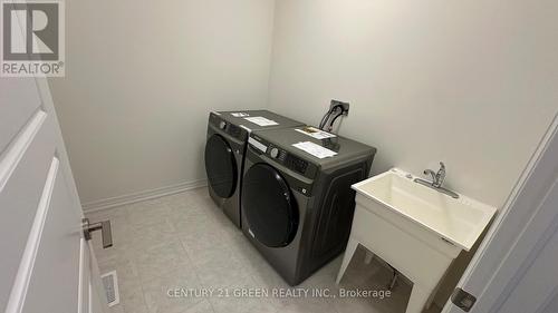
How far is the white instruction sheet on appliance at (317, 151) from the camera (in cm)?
142.1
